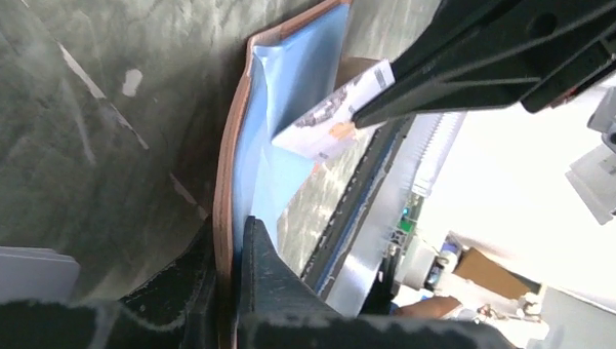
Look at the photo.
Operator: 5 centimeters: is the surface at 433,327 farther than that from the camera? Write 1 for yes and 0 for no.
Robot: 0
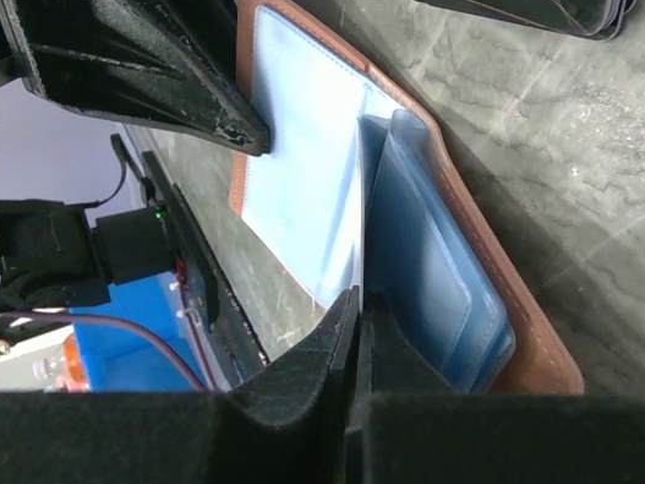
Operator: 20 centimeters: is the surface at 590,28 farther than that from the camera? Write 1 for yes and 0 for no.
Robot: 0
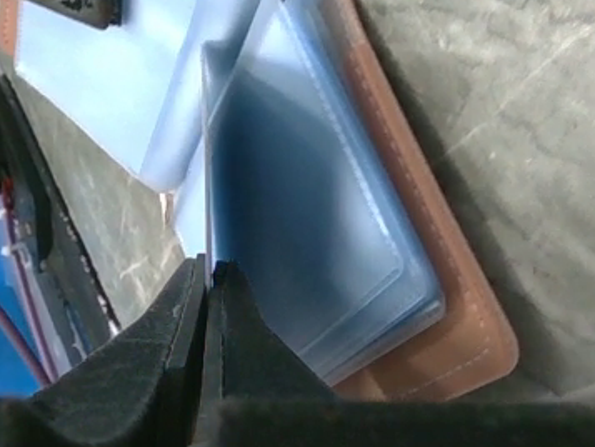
Operator: 6 centimeters: is the surface at 130,366 farther than that from the camera? Write 1 for yes and 0 for no.
Robot: 1
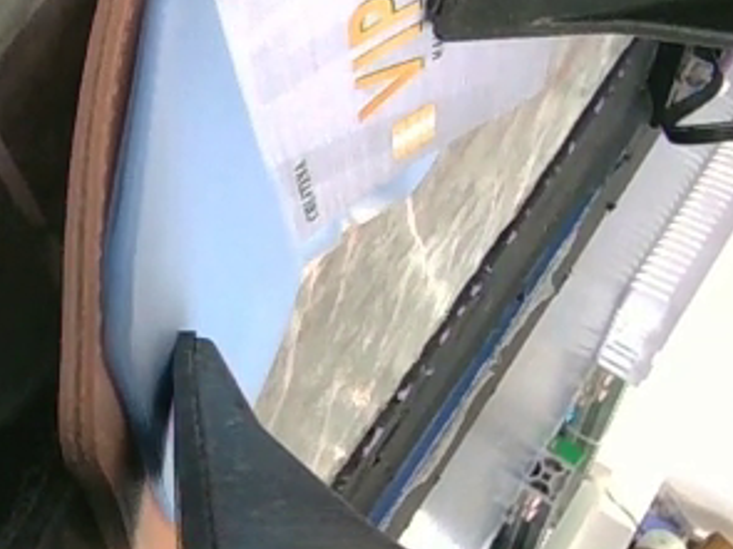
Operator: 20 centimeters: is the surface at 560,244 farther than that from the camera? Write 1 for yes and 0 for no.
Robot: 1
